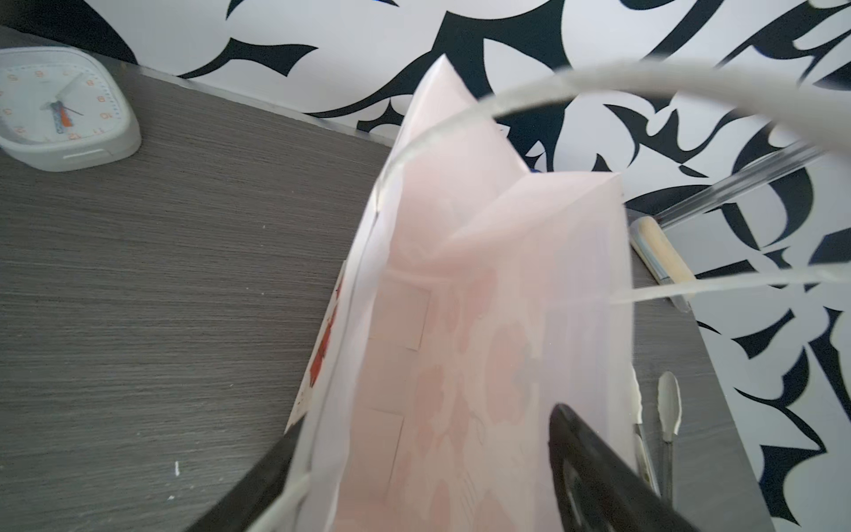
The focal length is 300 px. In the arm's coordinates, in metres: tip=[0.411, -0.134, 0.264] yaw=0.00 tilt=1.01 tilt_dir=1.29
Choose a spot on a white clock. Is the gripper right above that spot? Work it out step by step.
White clock: at (84, 139)
Spot straight below the gripper: (330, 424)
Error right in the image ≈ -0.248 m
Error up in the image ≈ 0.210 m
Image right, in the arm's axes = (cos(yaw), sin(yaw)) = (cos(0.00), sin(0.00)) = (1.000, 0.000)
Image up, in the arm's axes = (-sin(yaw), cos(yaw)) = (0.000, 1.000)
Move = error right × image right + error up × image up = -0.248 × (1.000, 0.000) + 0.210 × (0.000, 1.000) = (-0.248, 0.210) m
Goal = tip + move = (0.411, -0.134) + (-0.248, 0.210) = (0.163, 0.076) m
Distance to move = √((-0.248)² + 0.210²) = 0.325 m
Lined up (within 0.02 m)? 0.325 ≥ 0.02, so no
